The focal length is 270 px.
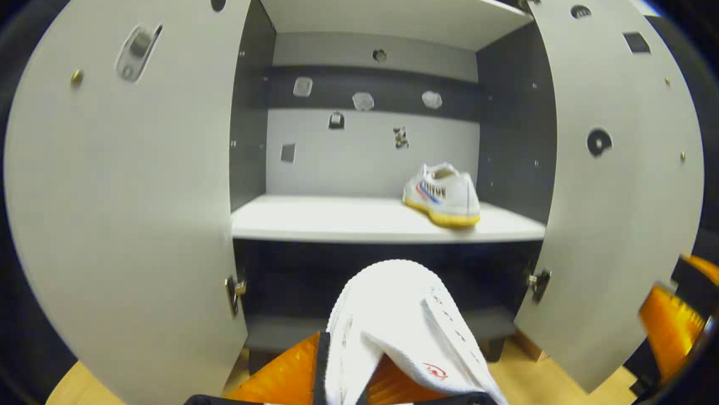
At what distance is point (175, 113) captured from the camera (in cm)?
16.2

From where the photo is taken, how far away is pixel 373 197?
58.7 centimetres

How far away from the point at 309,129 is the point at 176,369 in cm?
51.9

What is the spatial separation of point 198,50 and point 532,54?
0.514m

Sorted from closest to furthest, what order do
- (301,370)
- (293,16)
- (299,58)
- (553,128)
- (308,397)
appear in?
(308,397) → (301,370) → (553,128) → (293,16) → (299,58)

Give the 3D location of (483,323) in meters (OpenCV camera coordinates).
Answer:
(0.211, 0.226, 0.372)

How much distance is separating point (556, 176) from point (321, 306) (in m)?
0.457

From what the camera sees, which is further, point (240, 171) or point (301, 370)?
point (240, 171)

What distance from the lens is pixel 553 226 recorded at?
1.071 ft

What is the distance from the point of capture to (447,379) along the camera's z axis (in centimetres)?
8.3

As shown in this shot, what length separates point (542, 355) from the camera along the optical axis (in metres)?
0.359

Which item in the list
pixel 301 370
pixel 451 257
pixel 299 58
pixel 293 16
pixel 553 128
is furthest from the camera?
pixel 451 257

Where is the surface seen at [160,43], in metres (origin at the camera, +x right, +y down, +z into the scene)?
(-0.134, -0.129, 0.115)

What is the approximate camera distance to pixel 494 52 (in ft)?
1.502

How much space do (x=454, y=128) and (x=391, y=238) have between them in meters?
0.387

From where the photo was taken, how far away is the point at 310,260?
57.8cm

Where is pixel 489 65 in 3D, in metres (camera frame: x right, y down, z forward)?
(0.303, -0.354, 0.489)

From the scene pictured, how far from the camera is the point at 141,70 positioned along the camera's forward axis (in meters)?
0.107

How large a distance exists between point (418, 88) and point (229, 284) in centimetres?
54.9

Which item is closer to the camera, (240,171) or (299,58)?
(240,171)

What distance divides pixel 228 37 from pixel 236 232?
0.265 m

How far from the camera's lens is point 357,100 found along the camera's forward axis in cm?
53.1
